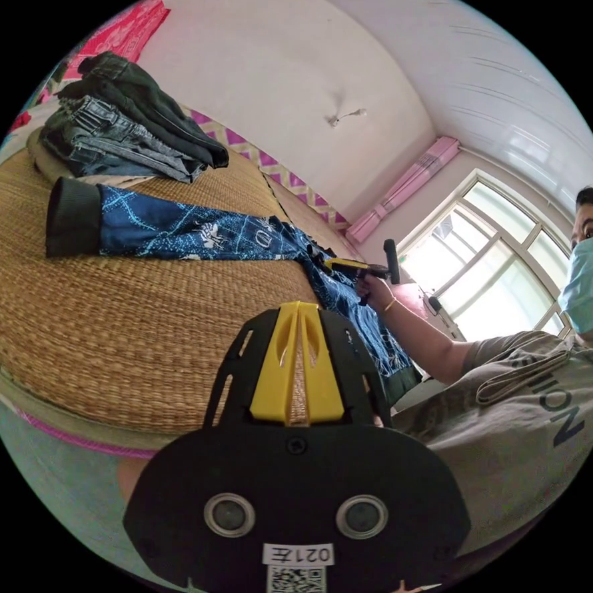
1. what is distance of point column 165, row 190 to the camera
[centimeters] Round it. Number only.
31
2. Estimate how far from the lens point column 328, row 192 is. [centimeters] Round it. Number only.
221
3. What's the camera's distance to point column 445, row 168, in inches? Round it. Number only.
66
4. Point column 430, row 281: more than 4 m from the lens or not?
Nope
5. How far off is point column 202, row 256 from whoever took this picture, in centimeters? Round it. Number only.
26
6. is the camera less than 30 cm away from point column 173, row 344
Yep
